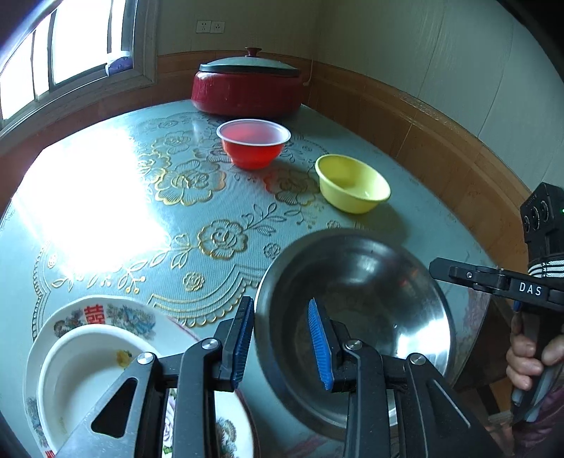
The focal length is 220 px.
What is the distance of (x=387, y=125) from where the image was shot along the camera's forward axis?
1028mm

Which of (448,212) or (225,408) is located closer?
(225,408)

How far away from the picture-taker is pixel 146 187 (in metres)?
0.27

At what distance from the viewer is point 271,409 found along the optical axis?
0.14m

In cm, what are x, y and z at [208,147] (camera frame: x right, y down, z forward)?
(-13.6, -18.6, 36.4)

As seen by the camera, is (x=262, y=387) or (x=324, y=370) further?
(x=262, y=387)

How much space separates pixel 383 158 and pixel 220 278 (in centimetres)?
49.0

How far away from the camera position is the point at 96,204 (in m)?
0.23

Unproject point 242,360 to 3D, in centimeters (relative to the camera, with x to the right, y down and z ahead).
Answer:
(-1.5, 4.6, 7.8)

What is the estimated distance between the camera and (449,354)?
118 mm

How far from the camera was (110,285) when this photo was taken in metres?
0.17

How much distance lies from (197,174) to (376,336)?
0.32 m

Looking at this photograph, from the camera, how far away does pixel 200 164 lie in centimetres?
32.4

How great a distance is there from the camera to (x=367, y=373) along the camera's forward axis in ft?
0.20

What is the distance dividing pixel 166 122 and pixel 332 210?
479 mm

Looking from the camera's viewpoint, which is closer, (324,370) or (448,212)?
(324,370)

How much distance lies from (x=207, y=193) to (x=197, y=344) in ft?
0.80

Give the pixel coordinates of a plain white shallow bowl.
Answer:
(81, 369)
